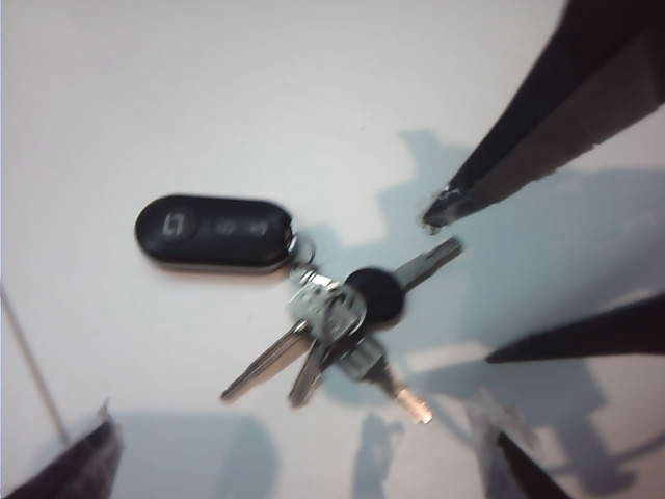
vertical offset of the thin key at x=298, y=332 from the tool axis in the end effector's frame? Down 0.049 m
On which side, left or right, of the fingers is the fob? Left
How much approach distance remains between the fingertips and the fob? ~0.115 m
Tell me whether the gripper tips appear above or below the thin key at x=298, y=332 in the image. Below
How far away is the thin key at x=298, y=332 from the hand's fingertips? ~0.107 m
